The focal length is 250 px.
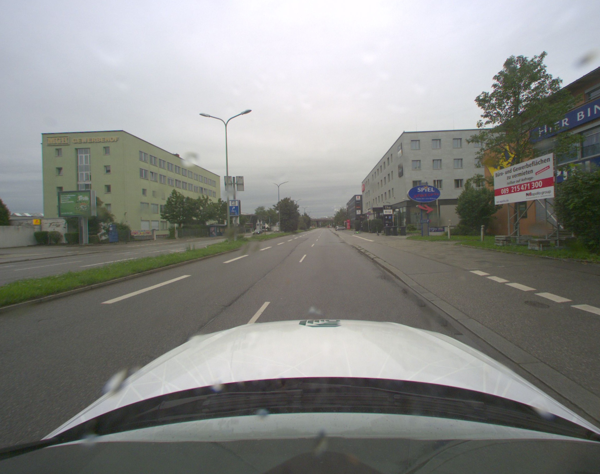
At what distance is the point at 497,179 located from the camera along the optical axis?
1066 cm

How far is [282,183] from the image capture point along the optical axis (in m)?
49.2

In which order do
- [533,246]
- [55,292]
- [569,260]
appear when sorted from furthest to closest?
[533,246], [569,260], [55,292]

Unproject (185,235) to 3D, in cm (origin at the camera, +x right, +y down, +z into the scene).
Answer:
(-2033, -27, 4665)

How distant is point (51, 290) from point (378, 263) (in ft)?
30.9

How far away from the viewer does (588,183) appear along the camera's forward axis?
22.0ft

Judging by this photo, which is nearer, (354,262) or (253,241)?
(354,262)

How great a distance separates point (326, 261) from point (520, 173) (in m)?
8.56

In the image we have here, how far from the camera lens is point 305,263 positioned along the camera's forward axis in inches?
424

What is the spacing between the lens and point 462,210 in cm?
2167

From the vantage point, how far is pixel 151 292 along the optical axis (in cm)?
632

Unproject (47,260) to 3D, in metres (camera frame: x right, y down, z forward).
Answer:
(-15.92, 1.44, 17.17)

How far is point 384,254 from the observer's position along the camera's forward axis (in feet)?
38.2

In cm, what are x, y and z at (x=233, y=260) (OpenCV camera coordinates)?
(-311, 108, 1230)

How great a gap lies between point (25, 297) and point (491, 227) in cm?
2868

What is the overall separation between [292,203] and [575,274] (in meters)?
53.1

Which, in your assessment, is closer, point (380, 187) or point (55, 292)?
point (55, 292)

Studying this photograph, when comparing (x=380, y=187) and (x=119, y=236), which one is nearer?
(x=119, y=236)

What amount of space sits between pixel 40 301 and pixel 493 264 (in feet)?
37.6

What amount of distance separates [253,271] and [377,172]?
5452 cm

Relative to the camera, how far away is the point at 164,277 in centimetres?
830

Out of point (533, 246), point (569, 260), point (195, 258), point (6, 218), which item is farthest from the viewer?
point (6, 218)

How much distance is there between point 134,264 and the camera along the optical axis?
9.58 meters
